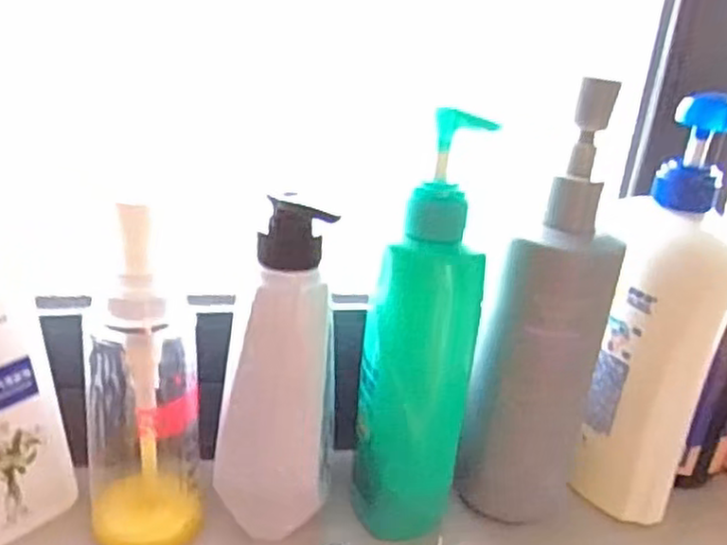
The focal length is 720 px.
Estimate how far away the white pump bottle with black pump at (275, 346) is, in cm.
39.9
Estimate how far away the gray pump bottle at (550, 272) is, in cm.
43.3
